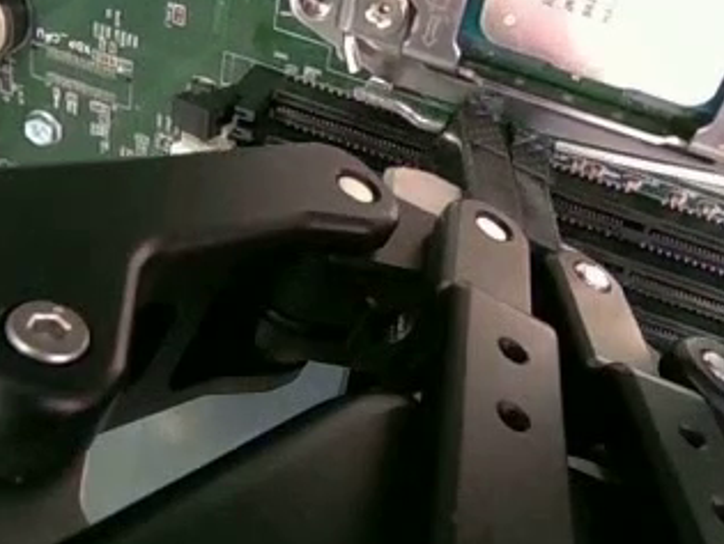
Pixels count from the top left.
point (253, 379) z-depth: 12 centimetres.
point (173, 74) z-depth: 17 centimetres.
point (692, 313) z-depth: 17 centimetres.
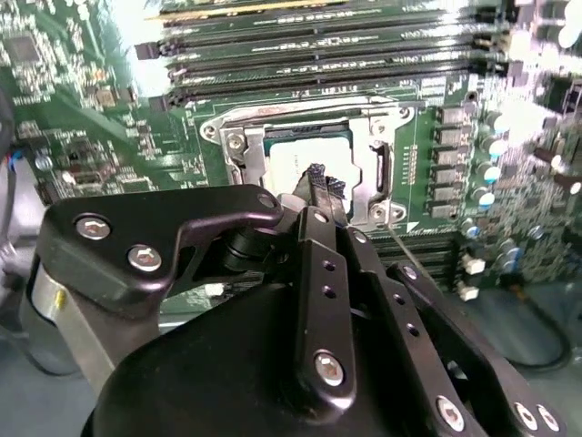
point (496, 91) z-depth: 17 centimetres.
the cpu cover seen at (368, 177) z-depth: 18 centimetres.
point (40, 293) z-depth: 7 centimetres.
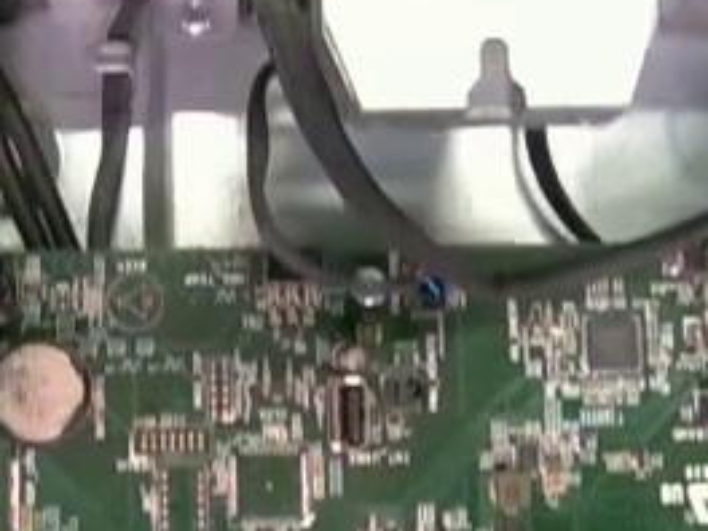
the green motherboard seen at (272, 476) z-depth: 23 centimetres.
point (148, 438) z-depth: 22 centimetres.
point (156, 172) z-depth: 24 centimetres.
